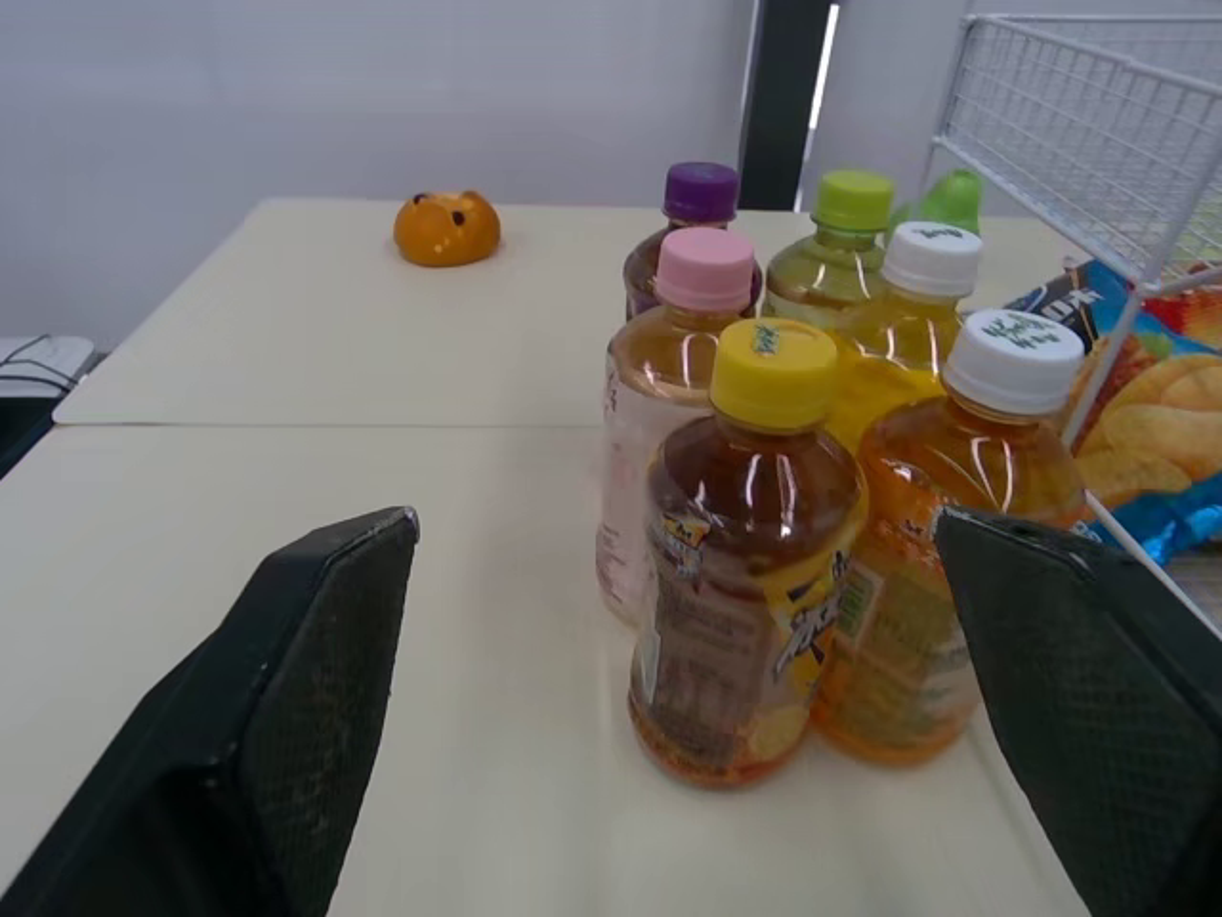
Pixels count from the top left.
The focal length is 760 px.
Input: To pick up the yellow-capped bottle at (749, 554), how wide is it across? No need to be exact. Reply in plain English.
Output: 5 cm or so.
Input: Estimate how far from the lens the white-capped orange bottle at (900, 608) is. No need to be exact. Reply in plain English.
Output: Depth: 22 cm.
Input: What's the straight distance from the yellow-capped bottle at (749, 554) over to the white-capped orange bottle at (900, 608)? No need to be exact. Reply in plain English.
Output: Around 6 cm.
Input: From the camera, how far is the yellow-capped bottle at (749, 554)? No need to be exact. Reply in plain English.
Output: 20 cm or so.
